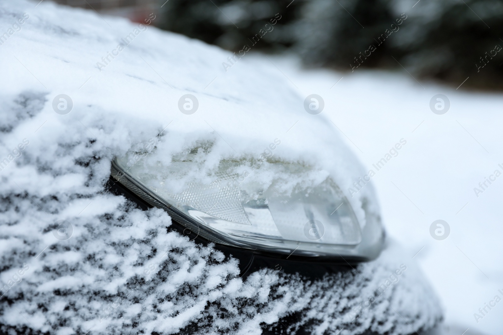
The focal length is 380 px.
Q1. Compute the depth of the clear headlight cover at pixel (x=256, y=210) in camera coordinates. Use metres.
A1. About 0.660 m.

